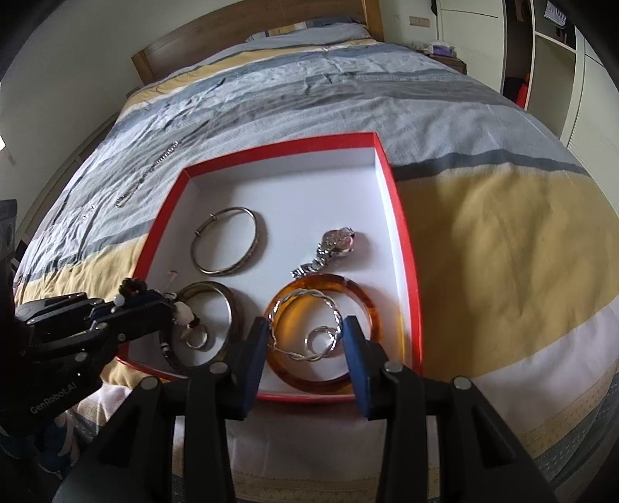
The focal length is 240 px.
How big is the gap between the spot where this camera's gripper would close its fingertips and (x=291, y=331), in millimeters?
23

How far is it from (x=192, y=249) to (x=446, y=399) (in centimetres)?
21.9

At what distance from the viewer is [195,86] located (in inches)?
32.08

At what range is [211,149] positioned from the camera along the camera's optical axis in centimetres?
31.4

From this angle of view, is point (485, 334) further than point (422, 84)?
No

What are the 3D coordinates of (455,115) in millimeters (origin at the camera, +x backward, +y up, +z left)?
(-246, 212, -219)

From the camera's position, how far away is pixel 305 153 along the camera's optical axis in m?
0.209

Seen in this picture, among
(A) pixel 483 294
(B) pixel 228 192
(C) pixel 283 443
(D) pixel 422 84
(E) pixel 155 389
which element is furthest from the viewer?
(D) pixel 422 84

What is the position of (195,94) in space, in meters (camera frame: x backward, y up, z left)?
(-0.685, 0.646, 0.432)

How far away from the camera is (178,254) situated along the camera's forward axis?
0.682 ft

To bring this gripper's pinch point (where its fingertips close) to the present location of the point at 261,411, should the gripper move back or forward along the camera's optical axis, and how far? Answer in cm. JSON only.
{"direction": "back", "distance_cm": 1.9}

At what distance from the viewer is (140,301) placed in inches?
4.85

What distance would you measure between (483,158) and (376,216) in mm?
149

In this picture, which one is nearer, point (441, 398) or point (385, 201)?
point (441, 398)

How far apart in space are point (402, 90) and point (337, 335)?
427 millimetres

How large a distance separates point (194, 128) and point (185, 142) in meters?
0.069

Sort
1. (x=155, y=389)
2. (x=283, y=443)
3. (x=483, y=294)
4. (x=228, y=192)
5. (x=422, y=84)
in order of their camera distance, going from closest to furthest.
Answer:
(x=155, y=389)
(x=283, y=443)
(x=483, y=294)
(x=228, y=192)
(x=422, y=84)

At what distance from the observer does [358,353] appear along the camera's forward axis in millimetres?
89

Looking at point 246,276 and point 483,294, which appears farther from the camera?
point 246,276

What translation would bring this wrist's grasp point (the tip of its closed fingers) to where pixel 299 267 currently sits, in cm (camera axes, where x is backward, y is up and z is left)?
(-3.8, 3.1, 0.6)

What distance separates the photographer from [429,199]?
17.5 centimetres

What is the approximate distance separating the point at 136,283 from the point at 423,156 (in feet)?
0.899

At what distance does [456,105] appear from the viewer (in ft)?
0.878

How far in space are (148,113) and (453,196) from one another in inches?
49.73

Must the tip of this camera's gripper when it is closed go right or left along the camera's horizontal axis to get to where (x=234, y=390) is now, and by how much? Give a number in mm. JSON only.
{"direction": "left", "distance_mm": 25}

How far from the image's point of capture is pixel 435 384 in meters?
0.070

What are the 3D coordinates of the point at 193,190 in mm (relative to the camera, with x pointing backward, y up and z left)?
(-239, 79, 126)
